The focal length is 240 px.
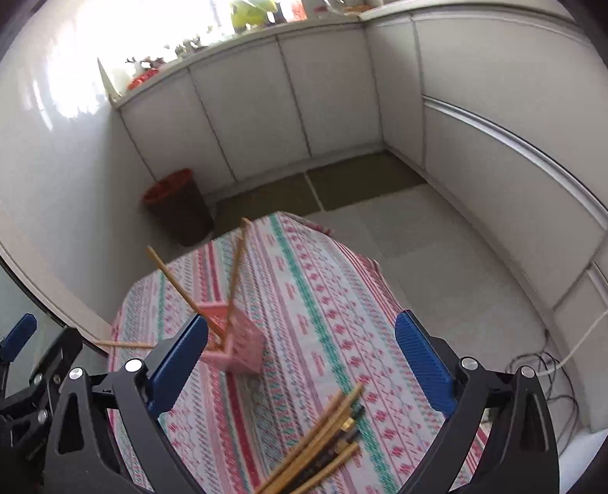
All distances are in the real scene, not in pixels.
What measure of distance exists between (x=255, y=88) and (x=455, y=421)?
45.21 inches

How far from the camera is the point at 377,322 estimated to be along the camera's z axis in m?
0.331

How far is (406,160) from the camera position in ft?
3.488

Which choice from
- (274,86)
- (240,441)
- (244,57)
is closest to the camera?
(240,441)

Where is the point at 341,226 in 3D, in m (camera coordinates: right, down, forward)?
(0.140, -0.077, 0.891)

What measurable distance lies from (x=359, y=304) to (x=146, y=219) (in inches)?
39.29

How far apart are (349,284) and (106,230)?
829 millimetres

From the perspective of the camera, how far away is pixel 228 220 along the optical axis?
43.50 inches

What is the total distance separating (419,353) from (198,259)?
0.524 m

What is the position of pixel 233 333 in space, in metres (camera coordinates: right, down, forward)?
(-0.084, 0.104, 0.264)

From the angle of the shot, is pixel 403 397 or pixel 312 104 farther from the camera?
pixel 312 104

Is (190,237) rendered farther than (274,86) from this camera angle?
Yes

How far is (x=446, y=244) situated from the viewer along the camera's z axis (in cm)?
70.6

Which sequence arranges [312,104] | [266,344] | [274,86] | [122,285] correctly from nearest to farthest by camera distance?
[266,344]
[122,285]
[274,86]
[312,104]

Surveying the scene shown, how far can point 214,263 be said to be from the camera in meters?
0.496

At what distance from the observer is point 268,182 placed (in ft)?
4.048

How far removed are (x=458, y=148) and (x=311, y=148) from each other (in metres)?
0.733

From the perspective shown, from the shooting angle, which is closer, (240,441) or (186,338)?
(186,338)

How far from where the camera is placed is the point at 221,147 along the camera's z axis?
40.66 inches

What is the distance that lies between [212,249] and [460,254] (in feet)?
2.424

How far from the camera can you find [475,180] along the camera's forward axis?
1.900 ft

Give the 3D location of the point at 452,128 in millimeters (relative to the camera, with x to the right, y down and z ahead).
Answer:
(477, -379, 584)

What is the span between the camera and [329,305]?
0.373m
